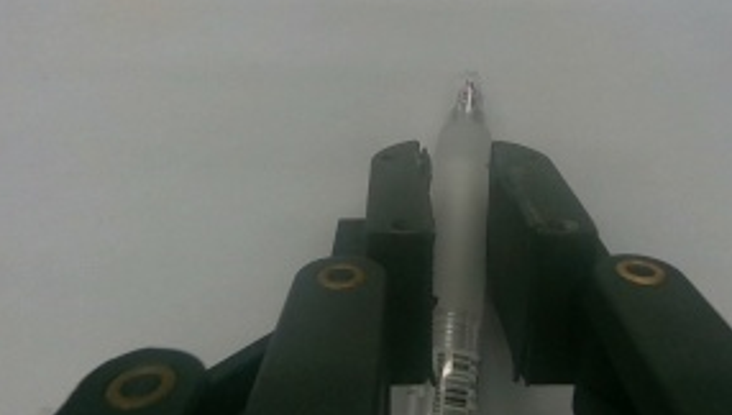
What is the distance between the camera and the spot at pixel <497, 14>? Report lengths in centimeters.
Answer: ~13.6 cm
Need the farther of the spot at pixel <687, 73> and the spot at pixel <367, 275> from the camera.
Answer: the spot at pixel <687, 73>
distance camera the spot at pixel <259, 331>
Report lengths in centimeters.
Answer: ~10.8 cm
